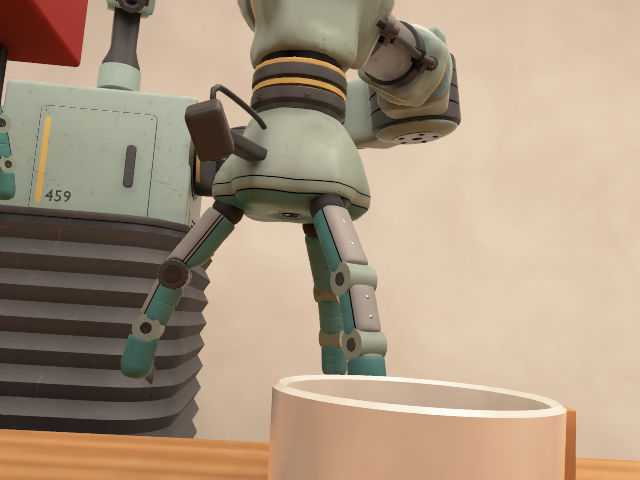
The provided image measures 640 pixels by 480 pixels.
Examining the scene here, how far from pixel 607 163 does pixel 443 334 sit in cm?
89.4

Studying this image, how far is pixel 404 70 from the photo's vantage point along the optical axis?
499 mm

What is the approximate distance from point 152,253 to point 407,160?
1536mm

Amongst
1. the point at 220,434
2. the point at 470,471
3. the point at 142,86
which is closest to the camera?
the point at 470,471

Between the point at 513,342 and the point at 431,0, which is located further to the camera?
the point at 431,0

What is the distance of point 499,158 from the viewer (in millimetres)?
2198

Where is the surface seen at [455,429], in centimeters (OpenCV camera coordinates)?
(3.3, 4.6, 14.7)

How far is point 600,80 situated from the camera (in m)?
2.28

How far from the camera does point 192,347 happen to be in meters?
0.90

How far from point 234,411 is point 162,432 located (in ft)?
4.19

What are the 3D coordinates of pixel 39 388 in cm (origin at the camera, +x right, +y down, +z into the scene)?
(-32.9, 17.4, 70.6)

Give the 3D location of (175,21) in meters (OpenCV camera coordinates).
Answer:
(-0.517, -0.781, 2.154)

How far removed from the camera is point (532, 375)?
2.10 metres

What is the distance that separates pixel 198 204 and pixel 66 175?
0.706 ft

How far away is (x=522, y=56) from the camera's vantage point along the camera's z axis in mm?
2259

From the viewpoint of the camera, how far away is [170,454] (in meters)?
0.48

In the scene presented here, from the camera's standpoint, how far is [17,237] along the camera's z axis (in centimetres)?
73.3

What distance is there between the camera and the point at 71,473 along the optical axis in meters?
0.40

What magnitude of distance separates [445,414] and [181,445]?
1.360 feet

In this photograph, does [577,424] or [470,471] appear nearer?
[470,471]

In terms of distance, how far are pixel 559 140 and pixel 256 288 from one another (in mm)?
1237

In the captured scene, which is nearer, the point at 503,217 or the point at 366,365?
the point at 366,365

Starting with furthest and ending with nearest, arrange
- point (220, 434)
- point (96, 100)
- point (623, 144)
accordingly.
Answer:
point (623, 144), point (220, 434), point (96, 100)
